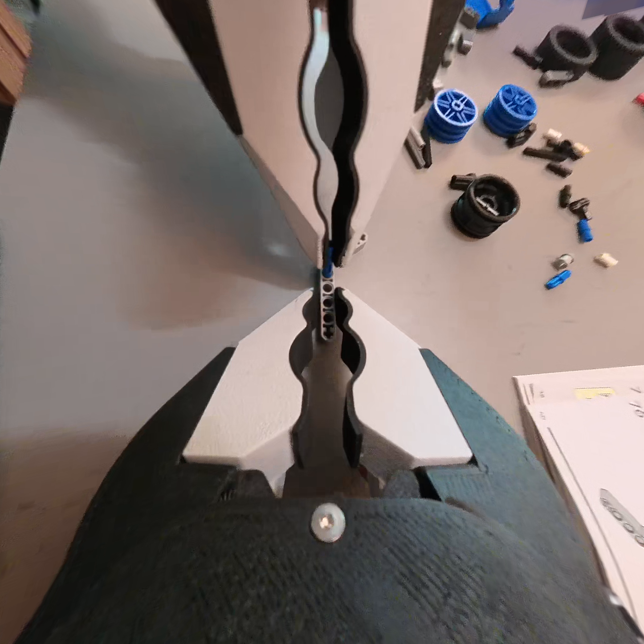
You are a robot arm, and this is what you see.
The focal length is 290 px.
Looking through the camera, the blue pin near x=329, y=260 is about 6 in away.
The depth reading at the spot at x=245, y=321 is 6 in.
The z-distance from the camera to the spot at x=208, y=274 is 6 in.
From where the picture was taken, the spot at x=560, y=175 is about 8 in away.
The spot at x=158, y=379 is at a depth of 5 in.
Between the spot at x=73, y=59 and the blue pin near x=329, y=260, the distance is 8 in.
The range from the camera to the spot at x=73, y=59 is 7 in.
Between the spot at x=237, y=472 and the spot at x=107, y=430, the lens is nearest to the spot at x=237, y=472.
